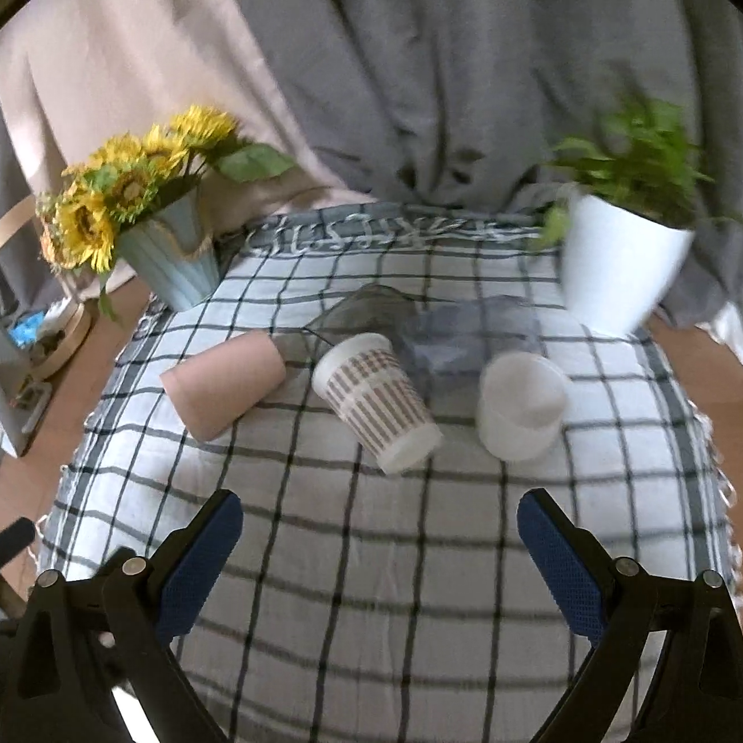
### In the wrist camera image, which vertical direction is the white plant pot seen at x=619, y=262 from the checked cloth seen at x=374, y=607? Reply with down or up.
up

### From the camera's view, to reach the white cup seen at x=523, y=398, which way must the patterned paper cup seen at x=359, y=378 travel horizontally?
right

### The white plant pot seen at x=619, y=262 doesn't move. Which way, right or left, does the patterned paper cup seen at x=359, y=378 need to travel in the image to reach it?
right

